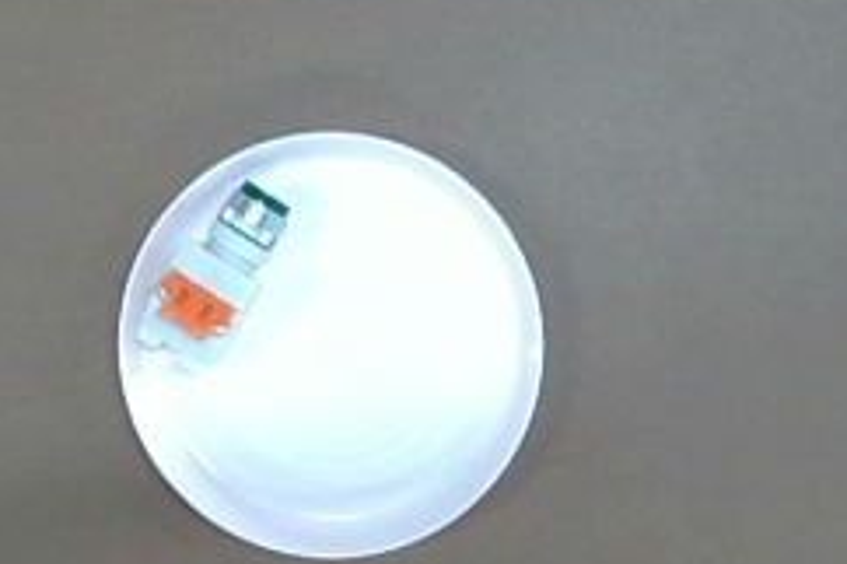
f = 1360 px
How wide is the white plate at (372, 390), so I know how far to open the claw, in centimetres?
approx. 18.3cm
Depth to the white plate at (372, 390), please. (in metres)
approx. 0.600m
